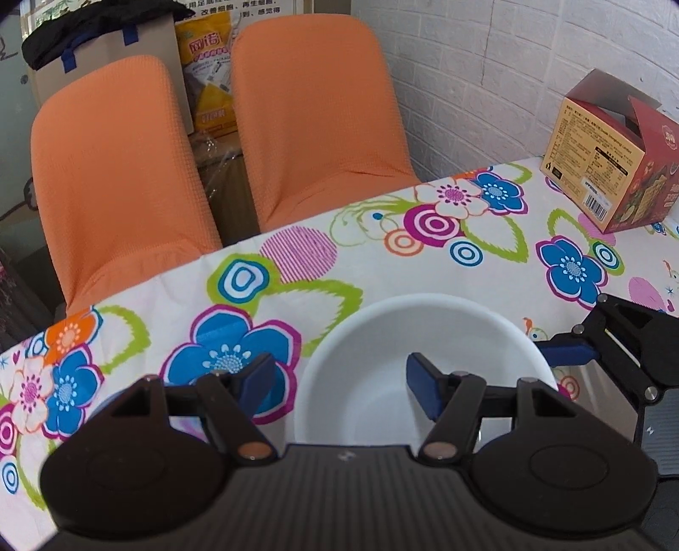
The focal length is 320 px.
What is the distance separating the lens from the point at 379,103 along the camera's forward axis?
2.082ft

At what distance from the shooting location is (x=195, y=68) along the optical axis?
25.96 inches

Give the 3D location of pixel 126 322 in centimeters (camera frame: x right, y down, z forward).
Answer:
(-16.1, 2.9, 18.4)

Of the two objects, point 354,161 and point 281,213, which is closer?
point 281,213

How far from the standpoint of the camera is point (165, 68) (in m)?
0.390

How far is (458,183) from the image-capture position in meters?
0.297

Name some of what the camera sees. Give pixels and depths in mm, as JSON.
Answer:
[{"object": "worktop", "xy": [381, 236], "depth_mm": 243}]

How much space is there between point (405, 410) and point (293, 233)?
156 millimetres

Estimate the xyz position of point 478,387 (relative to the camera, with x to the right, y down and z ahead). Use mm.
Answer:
(40, 33, 89)

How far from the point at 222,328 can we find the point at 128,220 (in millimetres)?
486

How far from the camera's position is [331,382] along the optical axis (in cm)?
13.4

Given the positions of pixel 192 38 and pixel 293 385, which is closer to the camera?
pixel 293 385

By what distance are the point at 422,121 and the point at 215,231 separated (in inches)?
24.36

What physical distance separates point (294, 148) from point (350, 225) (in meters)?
0.435

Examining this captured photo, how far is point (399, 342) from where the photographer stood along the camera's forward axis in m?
0.156

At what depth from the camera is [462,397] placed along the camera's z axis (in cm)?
8.3

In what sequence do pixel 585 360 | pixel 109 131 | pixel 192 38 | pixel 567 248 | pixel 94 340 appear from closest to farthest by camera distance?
1. pixel 585 360
2. pixel 94 340
3. pixel 567 248
4. pixel 109 131
5. pixel 192 38

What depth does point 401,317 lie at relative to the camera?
0.147m
